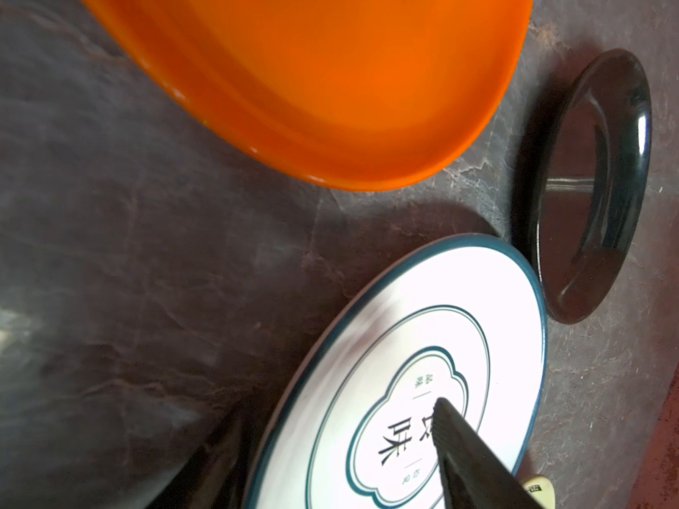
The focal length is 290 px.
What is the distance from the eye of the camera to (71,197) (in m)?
0.065

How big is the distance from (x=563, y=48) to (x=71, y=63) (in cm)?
21.4

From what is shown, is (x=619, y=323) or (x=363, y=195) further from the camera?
(x=619, y=323)

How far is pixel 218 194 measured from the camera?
0.266 feet

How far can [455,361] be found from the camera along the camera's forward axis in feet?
0.458

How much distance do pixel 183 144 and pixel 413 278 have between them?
8.4cm

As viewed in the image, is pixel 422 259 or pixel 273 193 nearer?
pixel 273 193

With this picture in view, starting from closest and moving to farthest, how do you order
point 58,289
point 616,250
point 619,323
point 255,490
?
point 58,289, point 255,490, point 616,250, point 619,323

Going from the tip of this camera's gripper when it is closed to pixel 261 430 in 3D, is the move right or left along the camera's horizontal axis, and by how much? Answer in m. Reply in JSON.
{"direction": "left", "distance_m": 0.028}

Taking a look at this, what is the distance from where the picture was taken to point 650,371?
1.389ft

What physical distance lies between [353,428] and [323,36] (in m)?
0.126

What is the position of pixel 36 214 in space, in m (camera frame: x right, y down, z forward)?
(-0.066, -0.008, 0.063)

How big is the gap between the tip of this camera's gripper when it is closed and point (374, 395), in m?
0.026

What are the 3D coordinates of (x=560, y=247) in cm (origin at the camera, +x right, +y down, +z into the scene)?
(14.5, -0.4, 18.7)

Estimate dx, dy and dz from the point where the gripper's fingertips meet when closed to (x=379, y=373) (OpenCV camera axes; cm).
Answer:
(1.6, -0.6, 2.1)

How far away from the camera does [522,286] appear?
147 millimetres

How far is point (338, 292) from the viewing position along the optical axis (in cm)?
10.8

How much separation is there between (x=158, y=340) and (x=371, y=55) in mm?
102

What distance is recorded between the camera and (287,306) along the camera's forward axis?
9.8cm

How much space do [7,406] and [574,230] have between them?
27.5 centimetres

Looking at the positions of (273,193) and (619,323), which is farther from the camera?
(619,323)

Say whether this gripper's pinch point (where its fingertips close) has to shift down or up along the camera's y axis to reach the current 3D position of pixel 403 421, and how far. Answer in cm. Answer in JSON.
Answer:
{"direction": "down", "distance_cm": 2.1}

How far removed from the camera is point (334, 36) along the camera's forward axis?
0.083m

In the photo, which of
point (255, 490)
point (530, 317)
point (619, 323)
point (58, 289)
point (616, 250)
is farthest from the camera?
point (619, 323)

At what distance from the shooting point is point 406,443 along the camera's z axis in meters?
0.135

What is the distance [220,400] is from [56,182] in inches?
2.74

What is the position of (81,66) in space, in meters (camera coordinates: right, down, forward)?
(-0.056, -0.038, 0.062)
